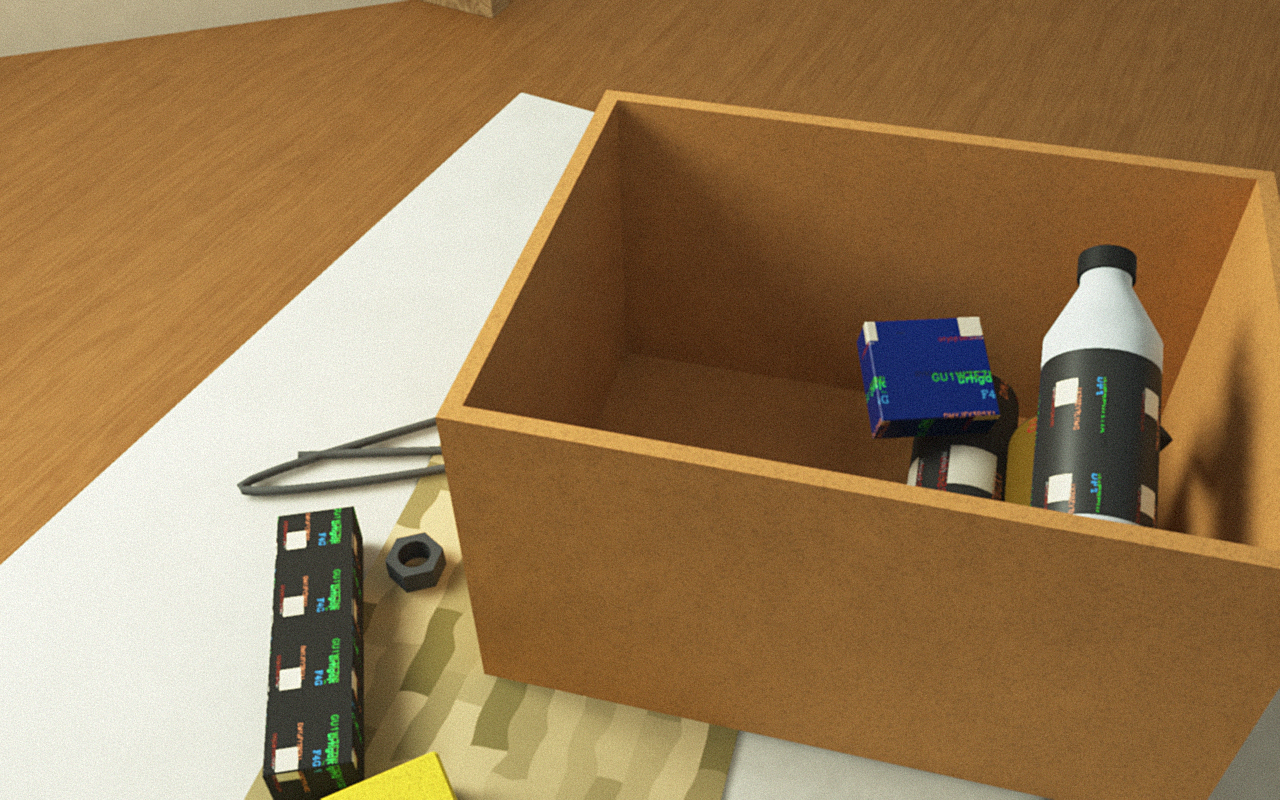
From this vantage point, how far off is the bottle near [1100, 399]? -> The bottle near [1100, 399] sits about 601 mm away.
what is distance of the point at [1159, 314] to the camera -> It's about 785 mm away.
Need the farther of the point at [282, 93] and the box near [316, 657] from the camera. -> The point at [282, 93] is the more distant one.
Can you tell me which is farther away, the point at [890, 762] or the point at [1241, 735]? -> the point at [890, 762]
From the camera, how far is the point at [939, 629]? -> It's 595 mm away.
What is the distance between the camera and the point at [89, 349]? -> I'd say 2125 mm.
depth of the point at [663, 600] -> I'd estimate 636 mm.
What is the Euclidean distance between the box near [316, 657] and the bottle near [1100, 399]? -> Around 448 mm.
